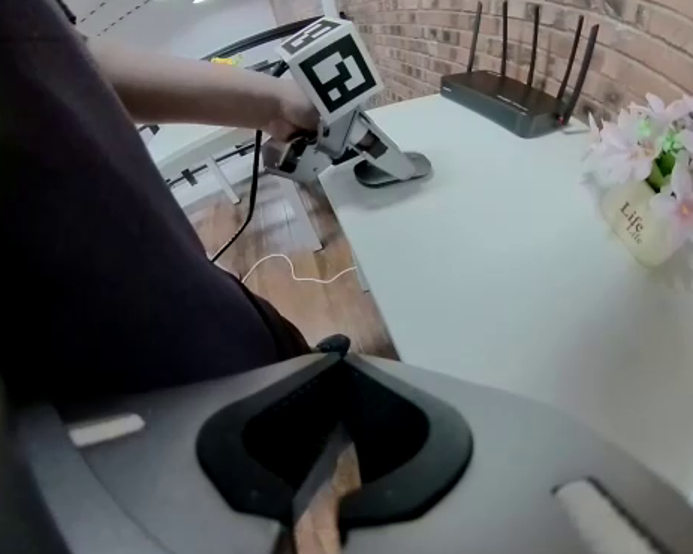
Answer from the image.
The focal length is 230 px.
<question>How far off is point (x=403, y=198) from whoever took this picture? Tell me briefly.</question>
<answer>It's roughly 26.8 cm from the lens.</answer>
<question>Compare the depth of point (x=349, y=243) and point (x=362, y=285). Which is farther? Tell me briefly.</question>
<answer>Point (x=362, y=285), by depth.</answer>
<question>Estimate, in the real 3D scene, the distance from point (x=334, y=322) to point (x=349, y=243). Tell me briefly.</question>
<answer>78.1 cm</answer>
